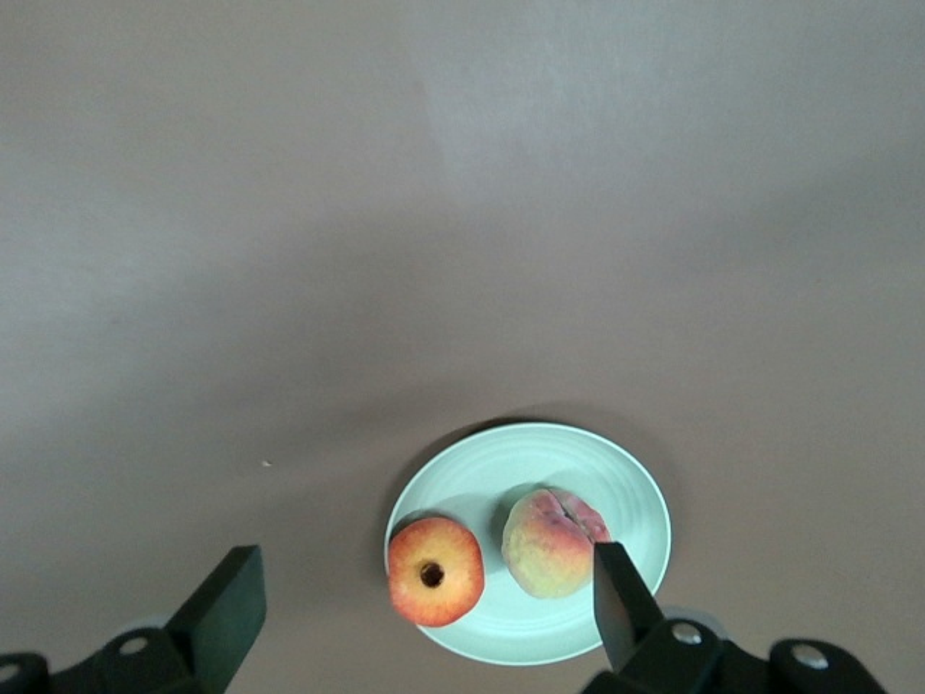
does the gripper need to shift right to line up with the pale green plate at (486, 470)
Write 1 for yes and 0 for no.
1

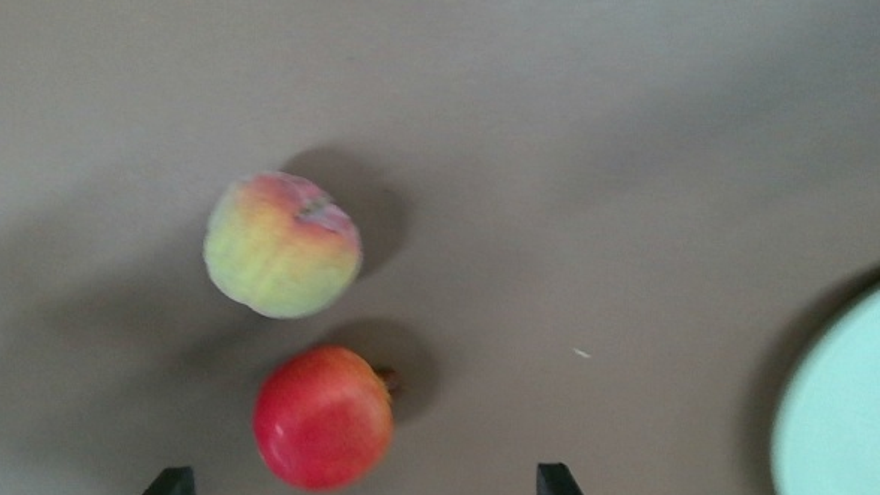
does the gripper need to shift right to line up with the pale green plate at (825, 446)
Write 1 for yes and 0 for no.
1

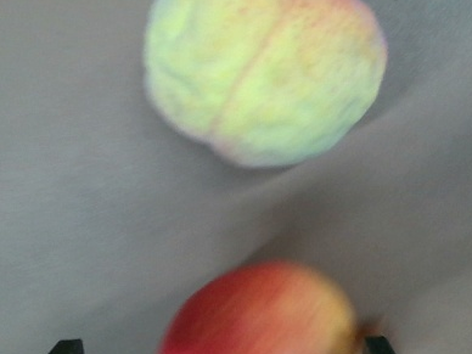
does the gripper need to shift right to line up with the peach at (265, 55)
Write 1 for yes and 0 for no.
1

